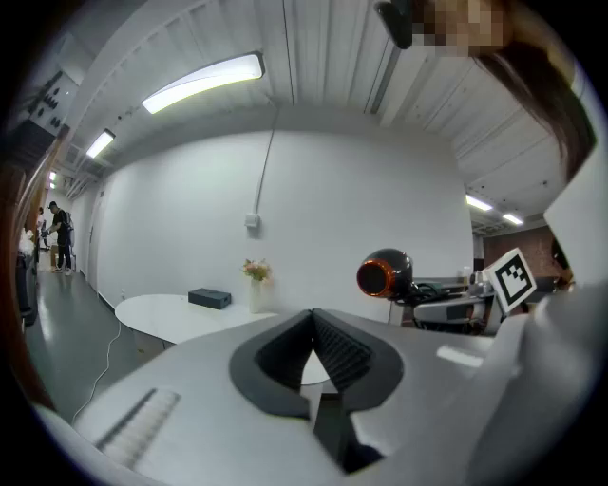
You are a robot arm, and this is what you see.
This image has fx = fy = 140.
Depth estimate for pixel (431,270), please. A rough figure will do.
Around 85 centimeters.
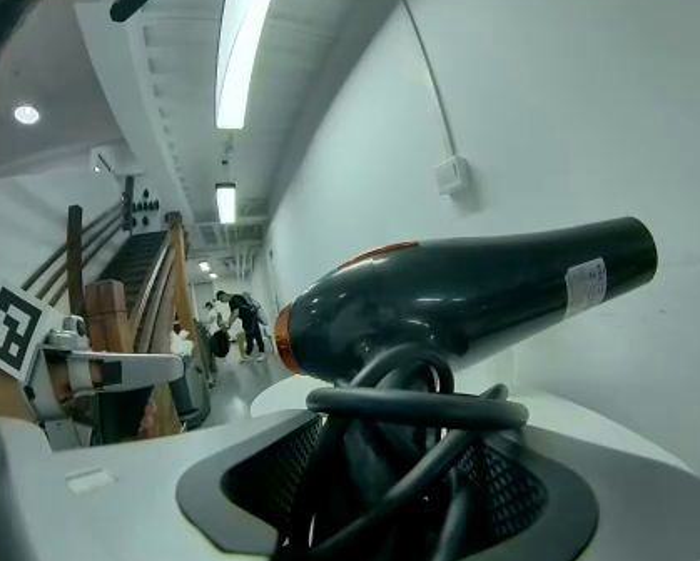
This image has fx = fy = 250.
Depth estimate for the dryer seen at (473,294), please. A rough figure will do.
Around 11 centimeters.
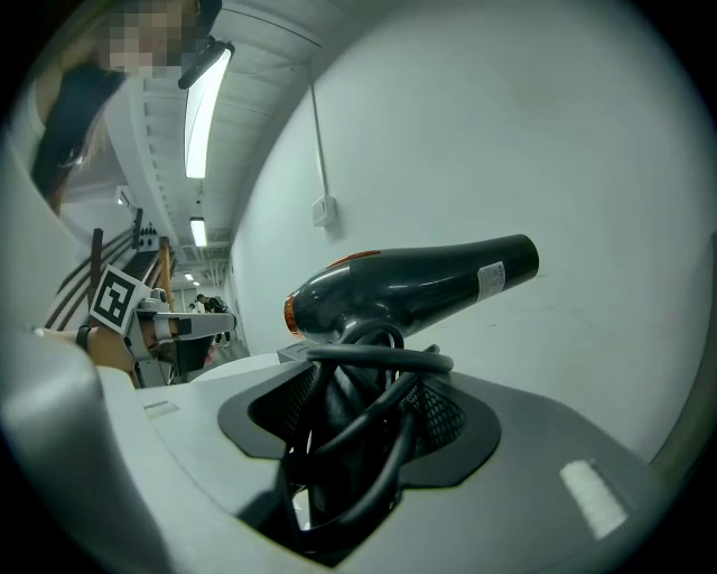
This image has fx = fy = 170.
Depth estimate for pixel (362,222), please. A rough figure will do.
Around 48 centimeters.
